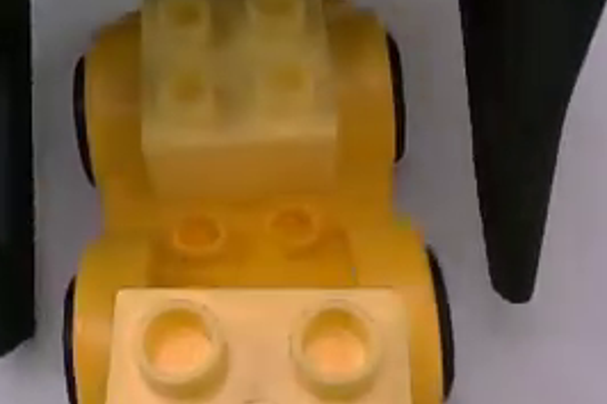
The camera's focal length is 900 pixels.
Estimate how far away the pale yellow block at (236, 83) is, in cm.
12.7
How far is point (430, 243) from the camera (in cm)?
17.3
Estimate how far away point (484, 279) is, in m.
0.17
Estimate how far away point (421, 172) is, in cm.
18.2
